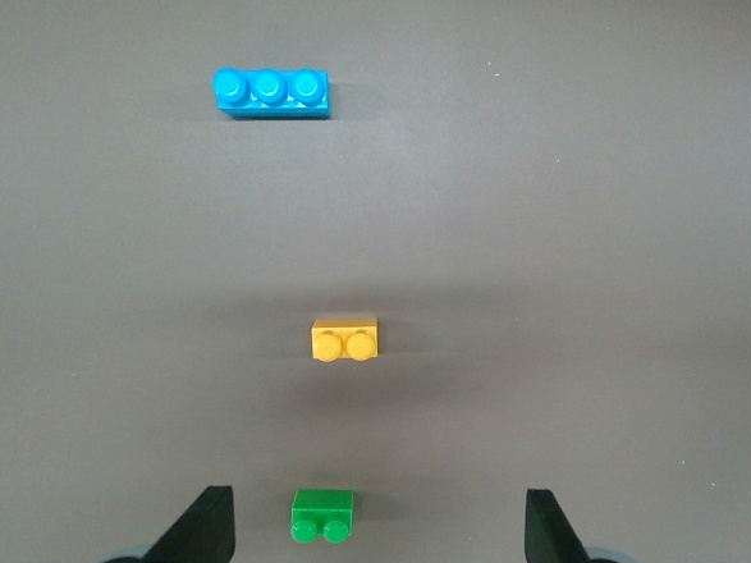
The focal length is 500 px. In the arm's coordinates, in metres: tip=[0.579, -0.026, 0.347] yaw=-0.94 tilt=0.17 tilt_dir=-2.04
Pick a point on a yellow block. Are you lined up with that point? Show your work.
Yellow block: pixel (337, 338)
Where the gripper would land: (376, 292)
Error right in the image ≈ -0.038 m
Error up in the image ≈ -0.033 m
Image right, in the arm's axes = (cos(yaw), sin(yaw)) = (cos(-0.94), sin(-0.94)) = (0.590, -0.808)
Image up, in the arm's axes = (-sin(yaw), cos(yaw)) = (0.808, 0.590)
Move = error right · image right + error up · image up = -0.038 · (0.590, -0.808) + (-0.033) · (0.808, 0.590) = (-0.049, 0.011) m
Goal = tip + move = (0.579, -0.026) + (-0.049, 0.011) = (0.530, -0.015) m
Distance to move = √((-0.049)² + 0.011²) = 0.050 m
Lined up (within 0.02 m)? 0.050 ≥ 0.02, so no
